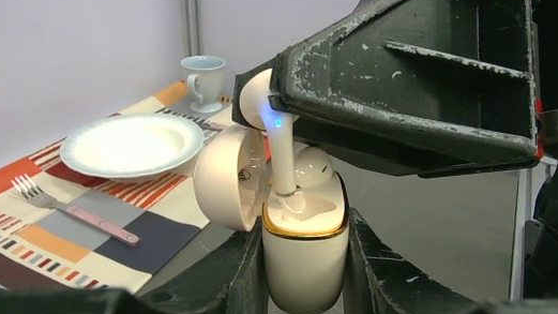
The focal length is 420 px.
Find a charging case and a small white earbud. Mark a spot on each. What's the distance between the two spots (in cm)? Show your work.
Charging case: at (305, 243), depth: about 9.8 cm
Small white earbud: at (313, 161), depth: about 11.5 cm
Difference across the image: about 1.9 cm
Depth difference = 11.5 - 9.8 = 1.7 cm
Straight-line distance = sqrt(difference across the image^2 + depth difference^2) = sqrt(1.9^2 + 1.7^2) = 2.5 cm
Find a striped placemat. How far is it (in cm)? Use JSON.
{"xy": [17, 244], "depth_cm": 48.7}
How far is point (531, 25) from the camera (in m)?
0.126
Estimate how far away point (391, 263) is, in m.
0.096
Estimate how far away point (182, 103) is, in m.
0.867
